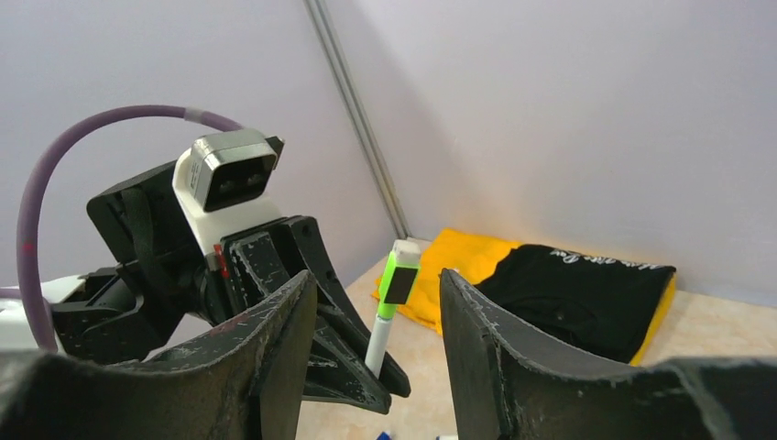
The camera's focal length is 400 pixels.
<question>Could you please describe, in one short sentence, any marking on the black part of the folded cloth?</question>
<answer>The black part of the cloth has white lettering near its top edge.</answer>
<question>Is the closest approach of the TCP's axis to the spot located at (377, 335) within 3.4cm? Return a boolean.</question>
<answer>false</answer>
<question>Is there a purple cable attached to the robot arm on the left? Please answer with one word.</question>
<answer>Yes</answer>
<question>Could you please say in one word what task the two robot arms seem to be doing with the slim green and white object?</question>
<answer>Handover</answer>
